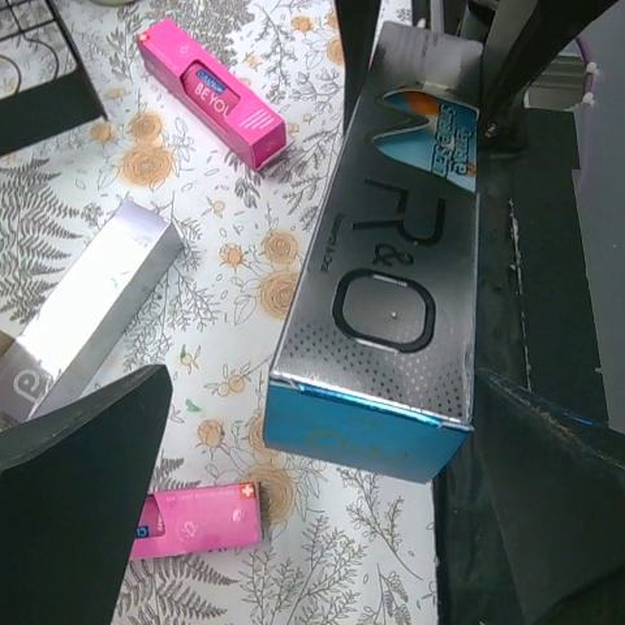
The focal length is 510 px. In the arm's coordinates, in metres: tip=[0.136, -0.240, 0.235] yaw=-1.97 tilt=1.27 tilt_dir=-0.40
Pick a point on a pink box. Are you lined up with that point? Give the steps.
Pink box: pixel (185, 68)
Where the gripper would land if lowered vertically: (317, 379)
Gap right in the picture ≈ -0.115 m
Gap up in the picture ≈ 0.322 m
Picture right, in the arm's axes = (cos(yaw), sin(yaw)) = (cos(-1.97), sin(-1.97)) = (-0.389, -0.921)
Picture up, in the arm's axes = (-sin(yaw), cos(yaw)) = (0.921, -0.389)
Move = gap right * picture right + gap up * picture up = -0.115 * (-0.389, -0.921) + 0.322 * (0.921, -0.389) = (0.341, -0.019) m
Goal = tip + move = (0.136, -0.240) + (0.341, -0.019) = (0.477, -0.259) m
Length of the move = sqrt(0.341^2 + (-0.019)^2) = 0.342 m
Lined up (within 0.02 m)? 0.342 >= 0.02, so no
